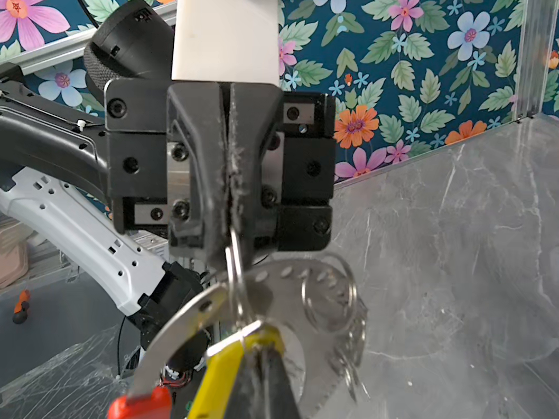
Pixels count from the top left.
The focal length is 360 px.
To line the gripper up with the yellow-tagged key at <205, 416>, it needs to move one centimetre left.
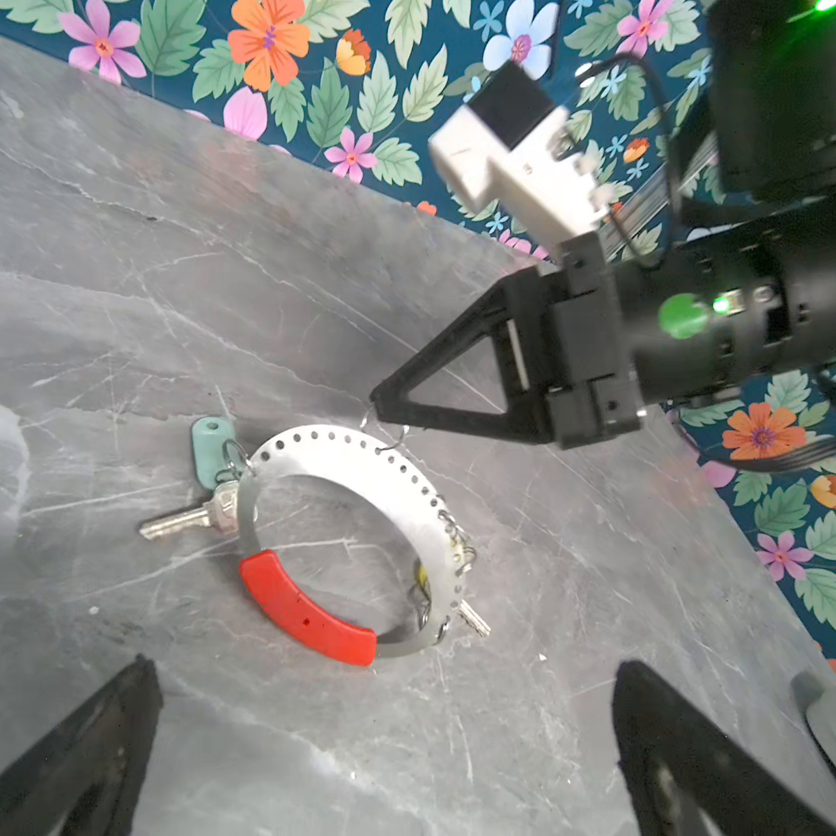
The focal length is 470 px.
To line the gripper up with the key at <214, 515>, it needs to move eight centimetres left.
